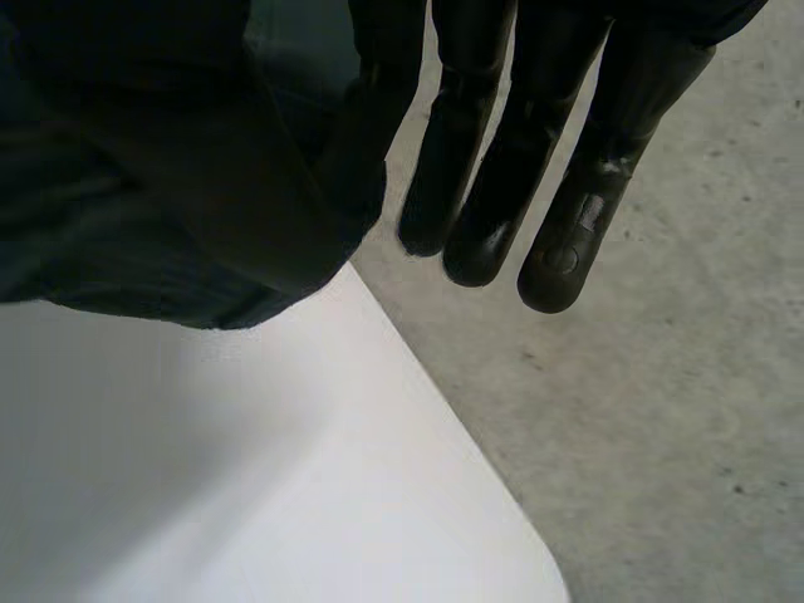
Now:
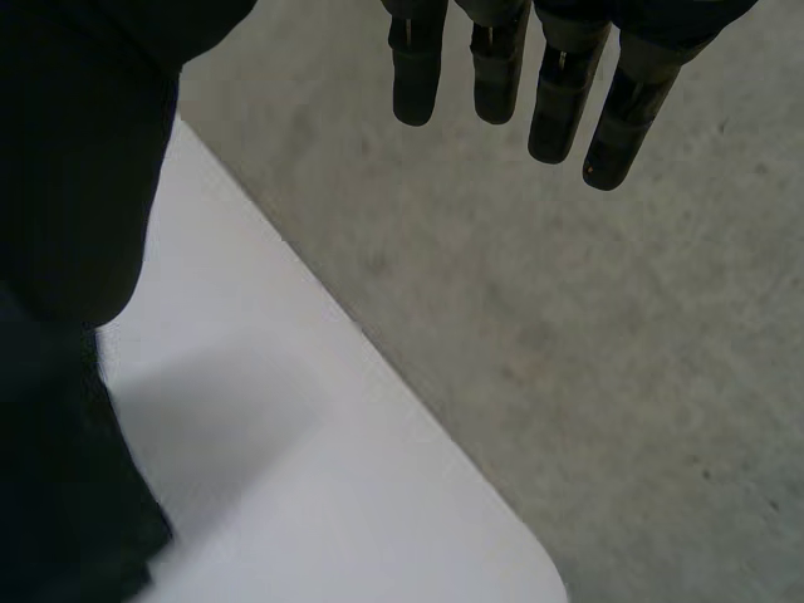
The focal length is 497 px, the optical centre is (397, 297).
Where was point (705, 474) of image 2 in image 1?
[737, 488]
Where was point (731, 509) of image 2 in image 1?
[763, 528]
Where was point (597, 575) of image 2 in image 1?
[605, 585]
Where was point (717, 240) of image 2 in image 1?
[778, 229]
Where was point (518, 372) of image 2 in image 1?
[540, 357]
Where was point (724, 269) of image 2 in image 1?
[782, 262]
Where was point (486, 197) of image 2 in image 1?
hidden
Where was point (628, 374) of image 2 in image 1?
[661, 370]
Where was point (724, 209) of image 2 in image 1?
[789, 194]
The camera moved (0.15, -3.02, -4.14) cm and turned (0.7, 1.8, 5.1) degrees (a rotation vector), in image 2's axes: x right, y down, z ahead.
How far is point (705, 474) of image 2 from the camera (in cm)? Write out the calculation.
Same point in image 1: (737, 488)
Lens distortion: small
With the camera's turn undone = (737, 488) rotated by (-0.7, -1.8, -5.1) degrees = (731, 461)
Shift in x = 731 − 705 = 26 px
Pixels from centre = 731 − 397 = 334 px
Depth = (focal length × move right − pixels from centre × move ahead) / shift = (497 × 0.15 − 334 × (-4.14)) / 26 = (74.55 − (-1382.76)) / 26 = 1457.31 / 26 = 56.1 cm
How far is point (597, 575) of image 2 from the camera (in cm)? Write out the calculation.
Same point in image 1: (605, 585)
Lens distortion: small
With the camera's turn undone = (605, 585) rotated by (-0.7, -1.8, -5.1) degrees = (613, 570)
Shift in x = 613 − 597 = 16 px
Pixels from centre = 613 − 397 = 216 px
Depth = (focal length × move right − pixels from centre × move ahead) / shift = (497 × 0.15 − 216 × (-4.14)) / 16 = (74.55 − (-894.24)) / 16 = 968.79 / 16 = 60.5 cm
